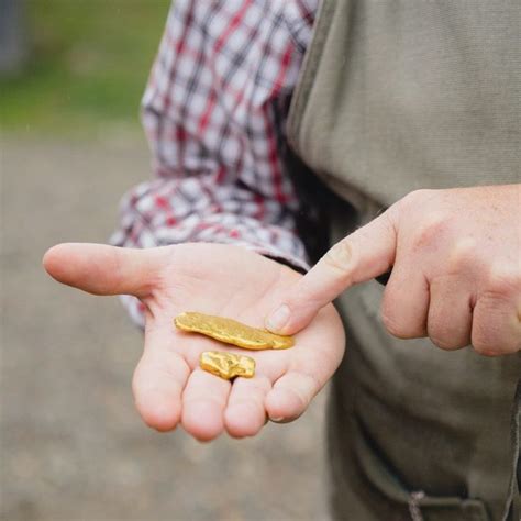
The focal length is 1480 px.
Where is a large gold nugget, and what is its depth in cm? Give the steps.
Position in the image: (232, 332)
Edge pixels: (174, 319), (291, 345)
Size in the image = sqrt((291 - 174)^2 + (345 - 319)^2) = 120 px
Physical size ≈ 5.4 cm
Distance = focal length * physical size / size in the image = 1480 * 5.4 / 120 = 66.6 cm
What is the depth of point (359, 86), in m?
0.706
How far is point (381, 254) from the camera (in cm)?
63.5
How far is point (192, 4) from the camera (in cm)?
75.0
